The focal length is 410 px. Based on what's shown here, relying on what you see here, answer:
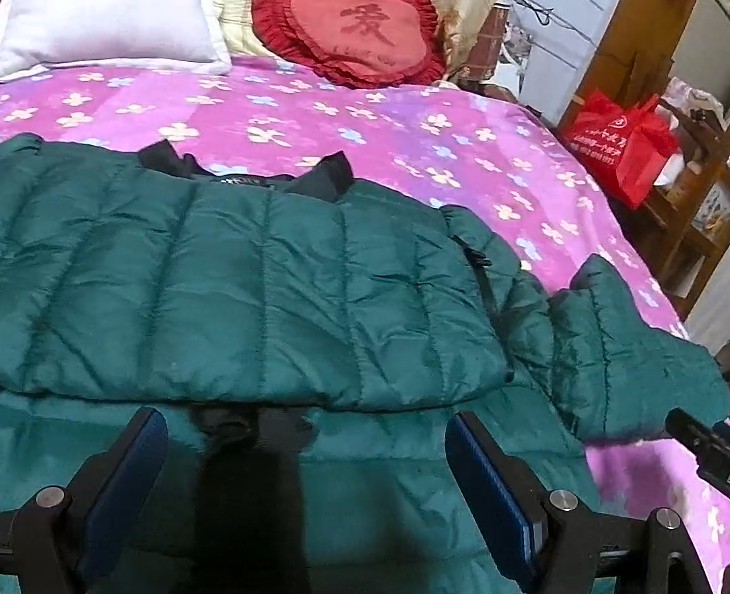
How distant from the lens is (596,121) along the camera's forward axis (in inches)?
42.82

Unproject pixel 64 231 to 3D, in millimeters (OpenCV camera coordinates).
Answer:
(-155, -36, 170)

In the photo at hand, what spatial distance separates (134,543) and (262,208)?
0.630 feet

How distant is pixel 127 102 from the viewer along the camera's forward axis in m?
0.392

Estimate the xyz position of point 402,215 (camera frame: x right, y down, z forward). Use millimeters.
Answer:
(31, -64, 318)

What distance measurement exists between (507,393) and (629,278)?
0.464 metres

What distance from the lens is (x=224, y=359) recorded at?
0.523ft

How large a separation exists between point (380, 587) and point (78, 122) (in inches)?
19.14

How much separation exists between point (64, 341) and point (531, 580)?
0.580ft

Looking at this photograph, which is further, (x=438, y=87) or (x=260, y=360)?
(x=438, y=87)

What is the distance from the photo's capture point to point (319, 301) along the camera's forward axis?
0.213 metres

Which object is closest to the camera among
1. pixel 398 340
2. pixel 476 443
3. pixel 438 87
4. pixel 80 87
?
pixel 476 443

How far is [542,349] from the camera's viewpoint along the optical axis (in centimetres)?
26.1

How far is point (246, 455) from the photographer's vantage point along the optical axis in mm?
157

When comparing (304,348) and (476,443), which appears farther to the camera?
(304,348)

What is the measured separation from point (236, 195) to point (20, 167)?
0.149 metres

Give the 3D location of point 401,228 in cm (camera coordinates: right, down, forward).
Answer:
(2.6, -4.7, 27.8)

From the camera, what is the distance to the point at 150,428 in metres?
0.092

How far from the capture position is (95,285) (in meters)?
0.155

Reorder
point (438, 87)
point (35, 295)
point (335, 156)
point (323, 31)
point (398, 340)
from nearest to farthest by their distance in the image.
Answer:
point (35, 295) < point (398, 340) < point (335, 156) < point (323, 31) < point (438, 87)

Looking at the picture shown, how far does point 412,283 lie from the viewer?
0.253m

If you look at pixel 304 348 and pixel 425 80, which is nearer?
pixel 304 348

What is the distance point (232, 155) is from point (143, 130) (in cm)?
10.6
